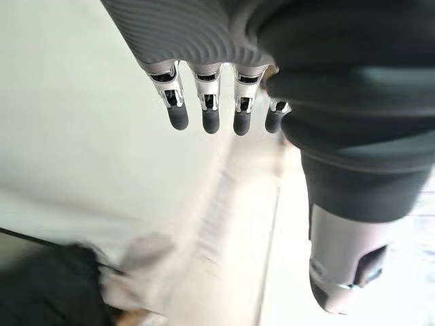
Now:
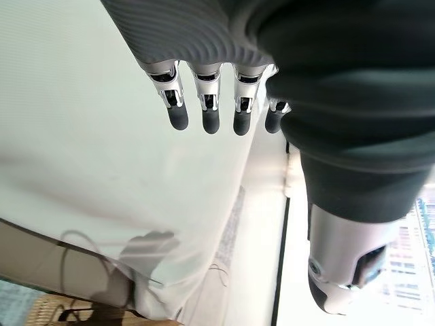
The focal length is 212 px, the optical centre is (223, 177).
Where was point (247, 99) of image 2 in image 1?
on the gripper
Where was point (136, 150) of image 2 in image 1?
[82, 132]
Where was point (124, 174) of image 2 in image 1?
[69, 159]
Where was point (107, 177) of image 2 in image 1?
[48, 162]
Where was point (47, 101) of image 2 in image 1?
out of view
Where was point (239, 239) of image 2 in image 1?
[228, 229]
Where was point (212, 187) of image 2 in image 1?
[180, 175]
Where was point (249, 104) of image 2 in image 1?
on the gripper
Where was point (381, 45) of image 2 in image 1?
on the gripper
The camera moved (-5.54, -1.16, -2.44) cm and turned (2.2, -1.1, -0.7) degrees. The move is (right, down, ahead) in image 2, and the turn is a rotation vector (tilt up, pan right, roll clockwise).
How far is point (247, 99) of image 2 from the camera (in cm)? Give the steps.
Match in image 1: it moves with the camera, so can't triangulate
Depth by eye: about 15.4 cm
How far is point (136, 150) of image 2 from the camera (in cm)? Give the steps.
Match in image 1: (82, 132)
Lens distortion: small
With the camera's turn undone = (82, 132) rotated by (-2.2, 1.1, 0.7) degrees = (89, 139)
Disparity in x = 89 - 136 = -47 px
Pixels from centre = 89 - 223 = -134 px
Depth = (focal length * move right - pixels from centre * move ahead) / disparity = (212 * (-5.54) - (-134) * (-2.44)) / (-47) = (-1174.48 - 326.96) / (-47) = -1501.44 / (-47) = 31.9 cm
